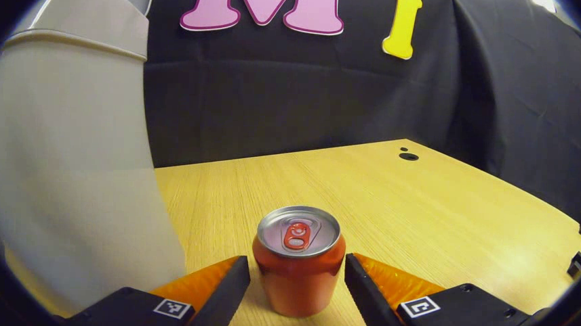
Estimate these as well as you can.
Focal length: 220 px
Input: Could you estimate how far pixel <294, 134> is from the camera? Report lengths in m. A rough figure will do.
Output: Looks like 0.55 m.
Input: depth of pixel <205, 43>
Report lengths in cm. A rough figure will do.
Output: 34 cm.
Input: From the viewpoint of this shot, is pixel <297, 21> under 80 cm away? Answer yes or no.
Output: Yes
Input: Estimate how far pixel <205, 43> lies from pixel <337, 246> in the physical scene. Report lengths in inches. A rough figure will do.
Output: Roughly 17 in.
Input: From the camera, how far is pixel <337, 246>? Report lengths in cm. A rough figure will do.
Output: It's roughly 13 cm from the lens.
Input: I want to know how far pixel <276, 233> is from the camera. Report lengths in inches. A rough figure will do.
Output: Roughly 5 in.
